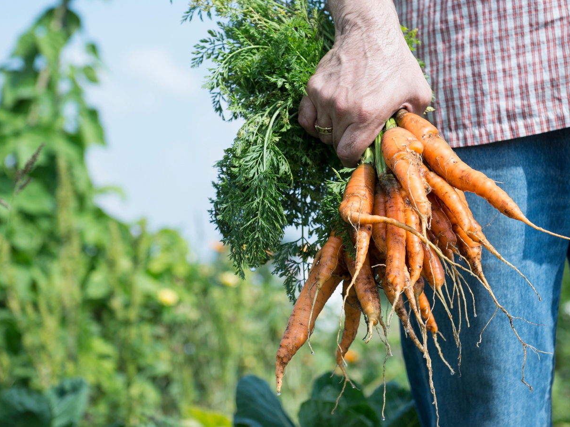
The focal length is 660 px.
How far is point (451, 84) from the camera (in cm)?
67.4
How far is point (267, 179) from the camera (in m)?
0.648
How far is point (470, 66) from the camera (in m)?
0.660
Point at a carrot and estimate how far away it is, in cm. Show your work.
Position in the image: (359, 206)
Endpoints: (362, 163), (370, 329)
Apparent span = √((370 - 362)² + (329 - 163)²) = 166 px
Actual span ≈ 15.0 cm
Depth = focal length × actual span / apparent span = 660 × 15.0 / 166 = 59.6 cm
